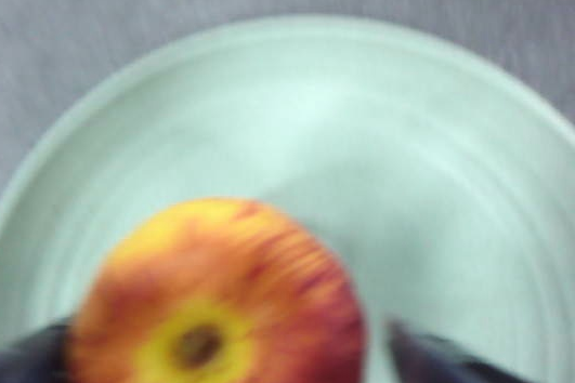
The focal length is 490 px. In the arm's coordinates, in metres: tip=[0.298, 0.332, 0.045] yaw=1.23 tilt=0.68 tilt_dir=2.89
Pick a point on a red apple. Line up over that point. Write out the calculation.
Red apple: pixel (217, 339)
Spot straight below the gripper: (236, 323)
Offset right in the picture: about -0.003 m
Offset up in the picture: about -0.007 m
Picture right, in the arm's axes = (cos(yaw), sin(yaw)) = (cos(1.23), sin(1.23)) = (0.334, 0.942)
Picture up, in the arm's axes = (-sin(yaw), cos(yaw)) = (-0.942, 0.334)
Move = offset right * picture right + offset up * picture up = -0.003 * (0.334, 0.942) + (-0.007) * (-0.942, 0.334) = (0.006, -0.005) m
Target = tip + move = (0.298, 0.332) + (0.006, -0.005) = (0.304, 0.327) m
Distance to move = sqrt(0.006^2 + (-0.005)^2) = 0.008 m
Lined up before moving (within 0.02 m)? 0.008 < 0.02, so yes
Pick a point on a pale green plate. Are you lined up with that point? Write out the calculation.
Pale green plate: pixel (402, 164)
Spot straight below the gripper: (236, 323)
Offset right in the picture: about 0.055 m
Offset up in the picture: about 0.057 m
Picture right, in the arm's axes = (cos(yaw), sin(yaw)) = (cos(1.23), sin(1.23)) = (0.334, 0.942)
Picture up, in the arm's axes = (-sin(yaw), cos(yaw)) = (-0.942, 0.334)
Move = offset right * picture right + offset up * picture up = 0.055 * (0.334, 0.942) + 0.057 * (-0.942, 0.334) = (-0.035, 0.071) m
Target = tip + move = (0.298, 0.332) + (-0.035, 0.071) = (0.263, 0.403) m
Distance to move = sqrt((-0.035)^2 + 0.071^2) = 0.079 m
Lined up (within 0.02 m)? 0.079 >= 0.02, so no
